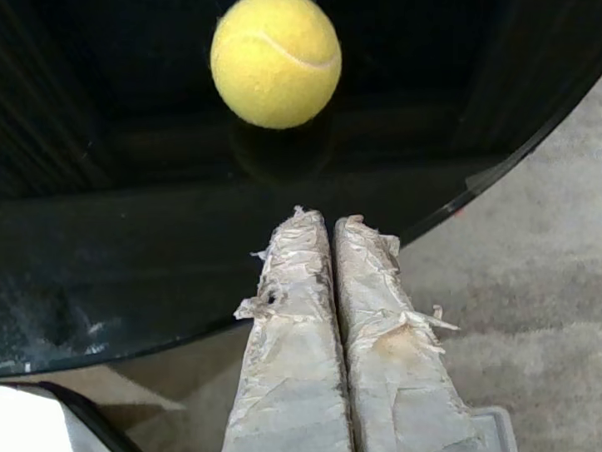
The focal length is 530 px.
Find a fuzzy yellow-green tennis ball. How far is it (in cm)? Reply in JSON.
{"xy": [276, 57], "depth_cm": 24.1}
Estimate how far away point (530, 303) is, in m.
0.686
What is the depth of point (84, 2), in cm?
33.2
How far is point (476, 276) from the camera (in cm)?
70.2
